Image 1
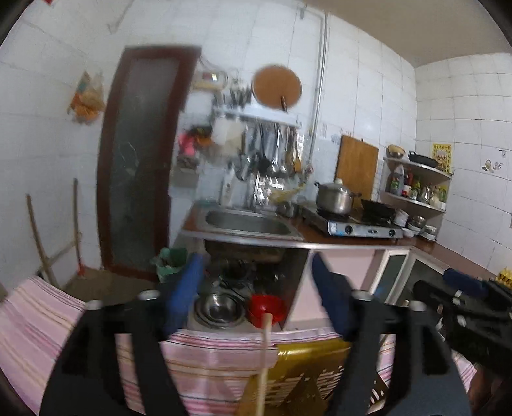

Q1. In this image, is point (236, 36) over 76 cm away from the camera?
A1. yes

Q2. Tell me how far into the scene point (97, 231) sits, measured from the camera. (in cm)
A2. ~127.9 cm

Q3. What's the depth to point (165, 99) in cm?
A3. ~116.6 cm

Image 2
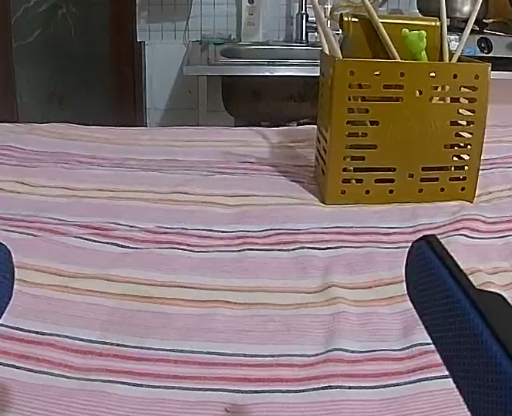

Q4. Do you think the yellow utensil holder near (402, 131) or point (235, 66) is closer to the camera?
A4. the yellow utensil holder near (402, 131)

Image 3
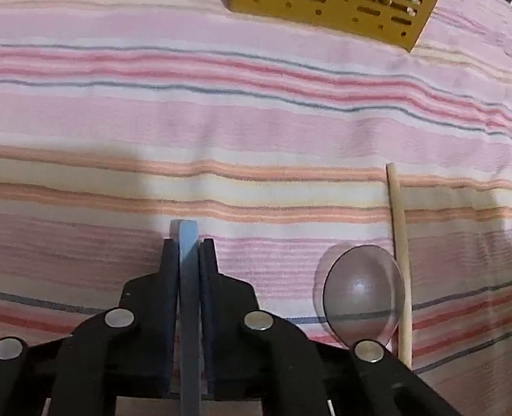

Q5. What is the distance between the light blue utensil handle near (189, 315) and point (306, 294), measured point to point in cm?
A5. ~4.8 cm

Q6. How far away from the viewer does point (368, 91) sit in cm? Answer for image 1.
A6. ~141.3 cm

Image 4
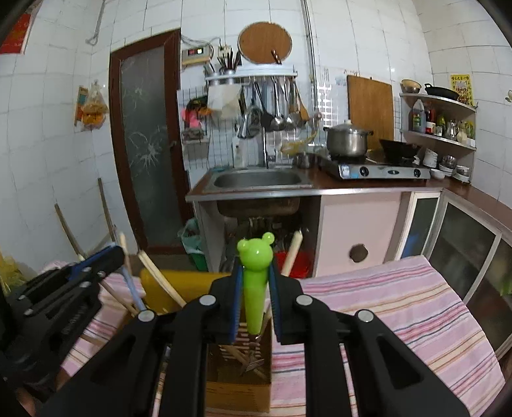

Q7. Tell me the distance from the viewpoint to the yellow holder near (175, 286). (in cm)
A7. ~16.6 cm

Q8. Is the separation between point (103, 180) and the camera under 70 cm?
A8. no

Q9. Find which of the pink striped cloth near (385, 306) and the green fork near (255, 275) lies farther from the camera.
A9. the pink striped cloth

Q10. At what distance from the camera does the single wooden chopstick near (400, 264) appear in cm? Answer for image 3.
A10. ~15.1 cm

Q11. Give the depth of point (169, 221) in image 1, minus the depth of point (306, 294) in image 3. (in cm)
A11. 123.7 cm

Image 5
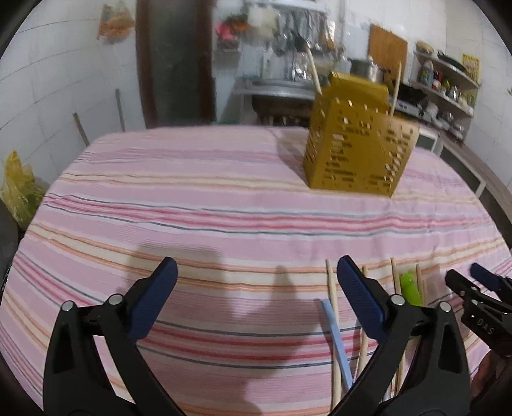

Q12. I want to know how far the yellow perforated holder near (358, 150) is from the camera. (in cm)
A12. ~23.1 cm

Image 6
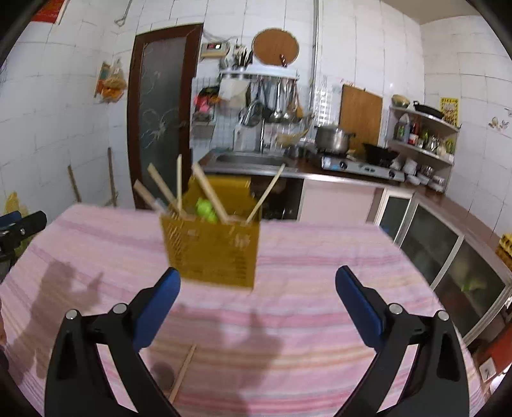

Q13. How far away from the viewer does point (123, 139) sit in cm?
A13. ~143.9 cm

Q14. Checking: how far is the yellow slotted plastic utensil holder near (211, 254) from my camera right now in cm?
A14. ~29.7 cm

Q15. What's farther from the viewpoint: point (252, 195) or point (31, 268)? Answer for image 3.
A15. point (252, 195)

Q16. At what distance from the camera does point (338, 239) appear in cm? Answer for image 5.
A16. ~20.8 cm

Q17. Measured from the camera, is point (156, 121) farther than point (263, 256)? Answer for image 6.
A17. yes

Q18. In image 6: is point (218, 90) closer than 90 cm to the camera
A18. no

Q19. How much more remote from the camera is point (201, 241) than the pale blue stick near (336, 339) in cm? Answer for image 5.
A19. ~7.6 cm

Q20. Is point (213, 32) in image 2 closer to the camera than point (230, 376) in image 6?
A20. no

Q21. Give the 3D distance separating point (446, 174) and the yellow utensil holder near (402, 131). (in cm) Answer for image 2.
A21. ~6.4 cm

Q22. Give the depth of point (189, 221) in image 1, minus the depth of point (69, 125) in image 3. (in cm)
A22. 78.3 cm

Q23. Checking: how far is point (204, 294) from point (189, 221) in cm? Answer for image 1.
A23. ~50.4 cm

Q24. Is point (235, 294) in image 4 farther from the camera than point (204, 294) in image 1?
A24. no

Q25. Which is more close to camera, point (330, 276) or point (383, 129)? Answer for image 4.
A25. point (330, 276)

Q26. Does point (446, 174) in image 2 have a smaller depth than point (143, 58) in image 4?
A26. yes

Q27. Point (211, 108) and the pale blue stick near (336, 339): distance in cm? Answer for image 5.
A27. ~164.4 cm

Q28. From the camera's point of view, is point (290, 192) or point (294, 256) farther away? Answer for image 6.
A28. point (290, 192)

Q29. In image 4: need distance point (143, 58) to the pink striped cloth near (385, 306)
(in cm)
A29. ~188.5 cm

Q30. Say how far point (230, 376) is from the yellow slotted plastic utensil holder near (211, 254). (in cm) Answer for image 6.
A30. ~18.6 cm

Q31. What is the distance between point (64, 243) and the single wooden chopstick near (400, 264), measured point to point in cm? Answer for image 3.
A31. ~14.0 cm

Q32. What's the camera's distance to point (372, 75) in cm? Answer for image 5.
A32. ~88.4 cm

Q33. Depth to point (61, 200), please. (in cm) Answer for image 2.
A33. ~39.7 cm

